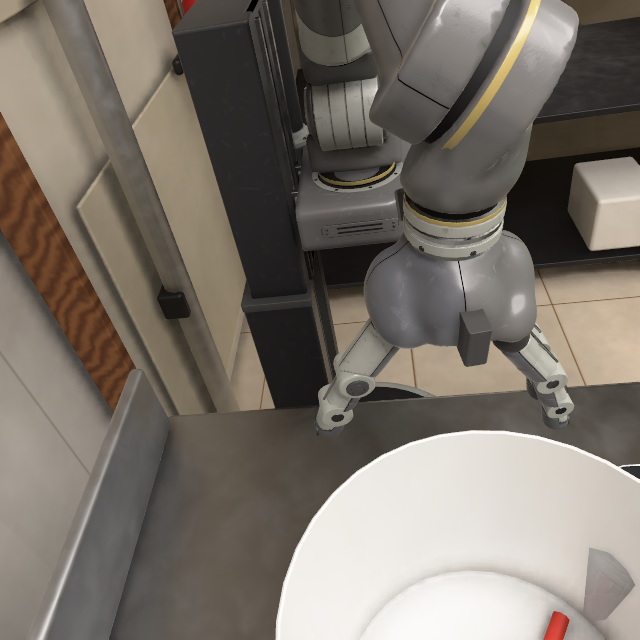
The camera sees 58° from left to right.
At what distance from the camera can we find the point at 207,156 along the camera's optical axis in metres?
2.032

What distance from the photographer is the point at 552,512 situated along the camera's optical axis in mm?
490

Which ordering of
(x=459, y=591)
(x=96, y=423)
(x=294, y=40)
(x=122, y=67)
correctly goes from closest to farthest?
(x=459, y=591)
(x=96, y=423)
(x=122, y=67)
(x=294, y=40)

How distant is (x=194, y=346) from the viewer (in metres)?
1.591

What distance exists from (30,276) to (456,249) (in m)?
1.017

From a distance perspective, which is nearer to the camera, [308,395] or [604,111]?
[308,395]

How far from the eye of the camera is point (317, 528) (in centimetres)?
42.8

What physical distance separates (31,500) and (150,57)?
124.2 centimetres

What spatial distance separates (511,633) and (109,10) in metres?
1.549

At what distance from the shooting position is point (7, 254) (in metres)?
1.091

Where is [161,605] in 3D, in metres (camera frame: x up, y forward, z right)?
(-0.313, 0.627, -0.174)

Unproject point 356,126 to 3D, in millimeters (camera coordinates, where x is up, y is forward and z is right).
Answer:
(278, 820, 52)

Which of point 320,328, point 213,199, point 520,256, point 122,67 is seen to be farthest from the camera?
point 213,199

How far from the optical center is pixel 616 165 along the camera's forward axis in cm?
215.2

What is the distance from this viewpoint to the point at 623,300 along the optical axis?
2.150m

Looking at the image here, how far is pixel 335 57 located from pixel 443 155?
50.7 centimetres

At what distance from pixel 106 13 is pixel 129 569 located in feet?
4.301

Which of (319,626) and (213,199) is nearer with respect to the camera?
(319,626)

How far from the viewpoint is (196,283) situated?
179.4 centimetres

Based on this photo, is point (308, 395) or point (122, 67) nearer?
point (308, 395)

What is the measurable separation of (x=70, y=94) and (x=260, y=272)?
2.063 ft

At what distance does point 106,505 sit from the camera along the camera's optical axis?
2.043 ft

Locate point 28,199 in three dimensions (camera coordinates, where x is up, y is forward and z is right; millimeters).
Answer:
(211, 1000, -510)
